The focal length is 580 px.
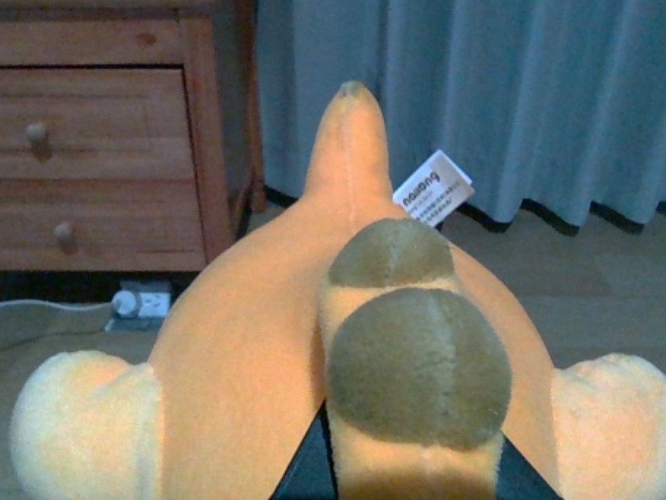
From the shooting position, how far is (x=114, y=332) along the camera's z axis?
0.884 meters

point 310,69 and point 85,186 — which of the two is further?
point 310,69

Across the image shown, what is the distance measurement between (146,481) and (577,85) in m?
1.086

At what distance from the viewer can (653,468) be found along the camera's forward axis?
0.143 metres

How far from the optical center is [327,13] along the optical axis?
1036mm

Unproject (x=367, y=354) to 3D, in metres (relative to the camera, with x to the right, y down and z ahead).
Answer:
(0.004, 0.012, 0.069)

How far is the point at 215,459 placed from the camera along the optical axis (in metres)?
0.119

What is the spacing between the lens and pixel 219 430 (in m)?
0.122

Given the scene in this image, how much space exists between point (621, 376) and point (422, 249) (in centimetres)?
10.5

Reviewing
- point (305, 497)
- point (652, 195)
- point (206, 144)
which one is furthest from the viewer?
point (652, 195)

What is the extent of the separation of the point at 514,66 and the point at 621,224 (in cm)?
34.4

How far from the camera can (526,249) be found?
3.207 ft

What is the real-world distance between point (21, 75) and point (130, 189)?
7.50 inches

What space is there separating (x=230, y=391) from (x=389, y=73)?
97.2cm

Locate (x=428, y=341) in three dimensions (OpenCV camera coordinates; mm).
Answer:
(11, 11, 67)

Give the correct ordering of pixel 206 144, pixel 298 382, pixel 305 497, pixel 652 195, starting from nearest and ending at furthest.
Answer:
pixel 305 497
pixel 298 382
pixel 206 144
pixel 652 195

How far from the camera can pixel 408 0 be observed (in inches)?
38.25

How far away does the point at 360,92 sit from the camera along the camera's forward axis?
233 mm

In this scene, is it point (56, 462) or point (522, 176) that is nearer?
point (56, 462)

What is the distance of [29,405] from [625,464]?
0.149m

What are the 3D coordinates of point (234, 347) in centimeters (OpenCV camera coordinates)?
(-2.2, 2.2, 13.3)

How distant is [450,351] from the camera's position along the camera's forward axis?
6.6cm

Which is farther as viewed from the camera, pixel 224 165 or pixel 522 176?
pixel 522 176
